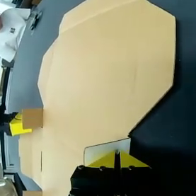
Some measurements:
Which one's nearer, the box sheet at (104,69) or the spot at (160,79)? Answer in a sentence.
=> In the comparison between the box sheet at (104,69) and the spot at (160,79), the closer to the camera is the spot at (160,79).
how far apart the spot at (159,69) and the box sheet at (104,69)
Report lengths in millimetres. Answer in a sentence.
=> The box sheet at (104,69) lies at a distance from the spot at (159,69) of about 64 millimetres.
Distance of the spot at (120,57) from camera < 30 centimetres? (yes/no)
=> yes
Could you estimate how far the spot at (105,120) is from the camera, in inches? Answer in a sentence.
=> The spot at (105,120) appears at a camera distance of 5.8 inches.
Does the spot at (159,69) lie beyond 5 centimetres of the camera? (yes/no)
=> yes
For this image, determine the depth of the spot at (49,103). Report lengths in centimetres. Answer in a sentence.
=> The spot at (49,103) is at a depth of 24.9 centimetres.
